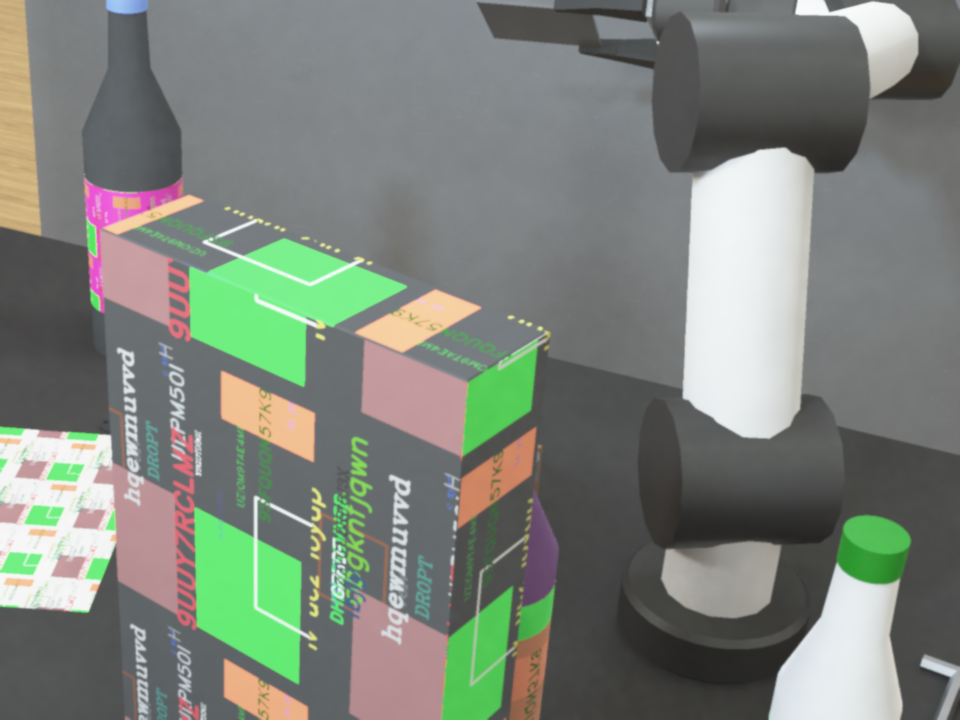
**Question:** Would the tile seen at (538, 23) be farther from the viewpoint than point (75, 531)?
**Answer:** Yes.

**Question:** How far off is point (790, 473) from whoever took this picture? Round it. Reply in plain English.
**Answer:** Measured from the camera, point (790, 473) is 90 centimeters away.

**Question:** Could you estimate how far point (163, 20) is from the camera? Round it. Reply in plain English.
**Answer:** The camera sees point (163, 20) at a depth of 171 centimeters.

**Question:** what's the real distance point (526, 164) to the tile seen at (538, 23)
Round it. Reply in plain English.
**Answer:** Straight-line distance, point (526, 164) to the tile seen at (538, 23): 29 centimeters.

